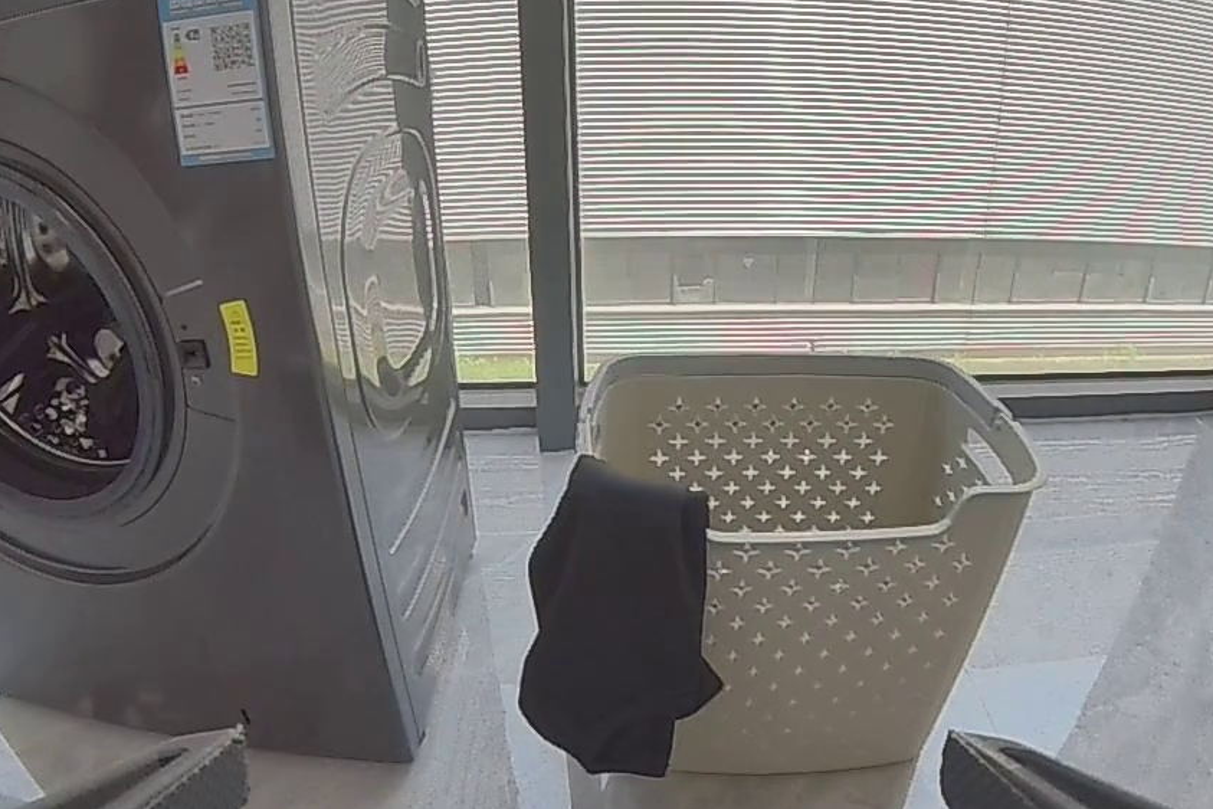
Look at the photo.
Prompt: Along the viewing direction, how far away is the garment? Give it in inches. No need to be exact. Tell me briefly.
Response: It's about 21 in away.

Prompt: Would the garment make it through a 10 in-wide passage? True or false?
Response: True

